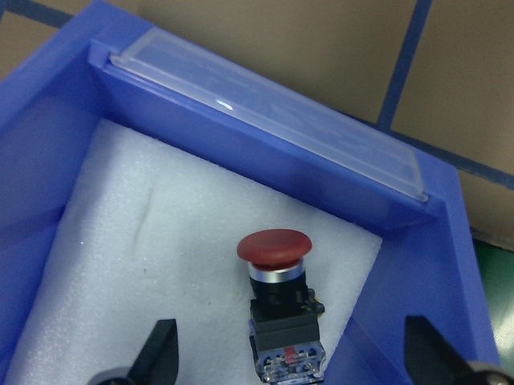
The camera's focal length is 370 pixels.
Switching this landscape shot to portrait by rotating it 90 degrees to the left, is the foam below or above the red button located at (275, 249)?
below

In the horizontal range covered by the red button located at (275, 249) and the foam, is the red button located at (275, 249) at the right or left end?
right

